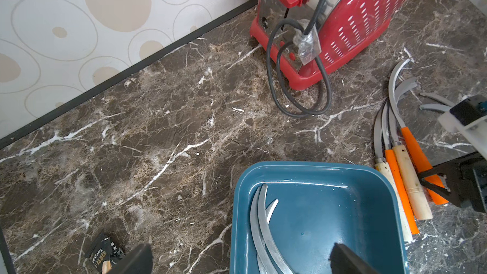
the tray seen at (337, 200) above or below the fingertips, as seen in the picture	above
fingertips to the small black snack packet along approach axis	13.5 centimeters
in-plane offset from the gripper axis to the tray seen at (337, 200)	17.8 centimeters to the right / 14.4 centimeters down
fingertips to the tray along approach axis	20.0 centimeters
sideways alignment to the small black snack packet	22.7 centimeters to the left
